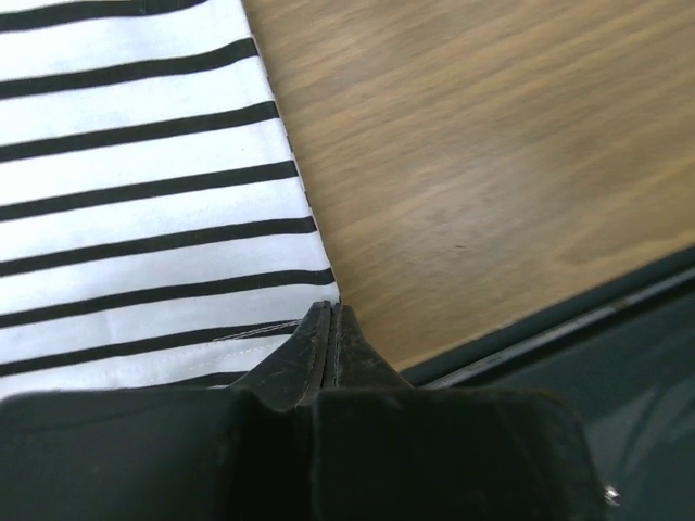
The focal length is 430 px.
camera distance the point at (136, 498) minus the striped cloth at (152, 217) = -12 cm
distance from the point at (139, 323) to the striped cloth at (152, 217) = 4 cm
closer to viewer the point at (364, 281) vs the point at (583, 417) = the point at (364, 281)
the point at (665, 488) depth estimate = 20 cm
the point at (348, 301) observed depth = 16 cm
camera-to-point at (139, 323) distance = 15 cm
